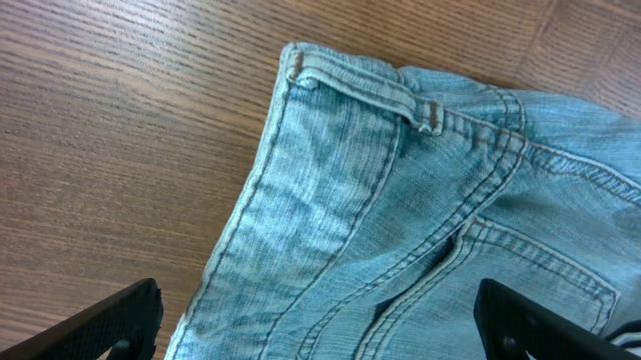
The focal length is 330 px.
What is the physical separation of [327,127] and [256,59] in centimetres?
4.5

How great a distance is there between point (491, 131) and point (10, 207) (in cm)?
21.6

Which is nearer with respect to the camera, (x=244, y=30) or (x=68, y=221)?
(x=244, y=30)

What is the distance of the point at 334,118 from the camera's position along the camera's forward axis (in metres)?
0.118

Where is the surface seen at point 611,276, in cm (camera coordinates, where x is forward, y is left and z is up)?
(17.7, -15.9, -5.3)

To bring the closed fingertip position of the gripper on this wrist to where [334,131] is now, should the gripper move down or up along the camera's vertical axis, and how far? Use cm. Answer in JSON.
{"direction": "up", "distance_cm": 5.2}

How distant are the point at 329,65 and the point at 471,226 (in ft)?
0.319

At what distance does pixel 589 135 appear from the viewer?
0.146 metres

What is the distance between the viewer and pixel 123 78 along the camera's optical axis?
133mm

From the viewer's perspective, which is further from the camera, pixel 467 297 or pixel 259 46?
pixel 467 297

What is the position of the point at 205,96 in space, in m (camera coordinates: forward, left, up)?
(0.139, 0.050, 0.036)

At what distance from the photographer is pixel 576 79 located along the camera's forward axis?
149 mm

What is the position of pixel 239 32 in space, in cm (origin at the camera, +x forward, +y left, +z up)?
(13.1, 3.3, 6.0)

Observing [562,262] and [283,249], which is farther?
[562,262]

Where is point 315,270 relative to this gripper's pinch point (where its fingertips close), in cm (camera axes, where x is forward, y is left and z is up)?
(4.9, 0.2, -0.6)

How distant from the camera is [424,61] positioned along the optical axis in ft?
0.462

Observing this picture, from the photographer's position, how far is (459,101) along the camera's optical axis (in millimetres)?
134

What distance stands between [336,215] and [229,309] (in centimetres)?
6.8

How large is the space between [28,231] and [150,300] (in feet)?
0.364

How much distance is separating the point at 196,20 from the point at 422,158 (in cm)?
10.6

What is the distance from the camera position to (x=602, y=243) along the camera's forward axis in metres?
0.169

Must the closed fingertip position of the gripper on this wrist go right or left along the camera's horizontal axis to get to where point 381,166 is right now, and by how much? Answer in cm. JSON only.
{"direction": "right", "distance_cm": 2.4}

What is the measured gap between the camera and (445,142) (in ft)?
0.430

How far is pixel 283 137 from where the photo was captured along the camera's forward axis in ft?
0.402

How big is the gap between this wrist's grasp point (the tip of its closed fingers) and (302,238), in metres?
0.042
